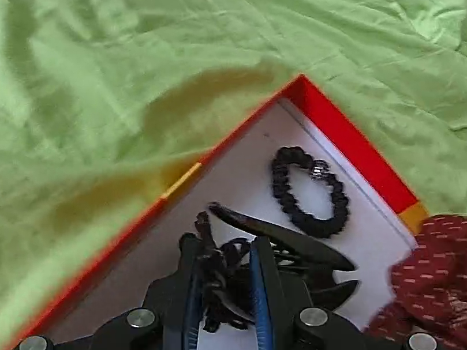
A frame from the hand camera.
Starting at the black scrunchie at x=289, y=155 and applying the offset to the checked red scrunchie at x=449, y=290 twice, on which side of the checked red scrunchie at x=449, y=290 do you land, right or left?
right
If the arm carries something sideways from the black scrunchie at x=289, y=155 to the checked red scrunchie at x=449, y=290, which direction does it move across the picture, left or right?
right
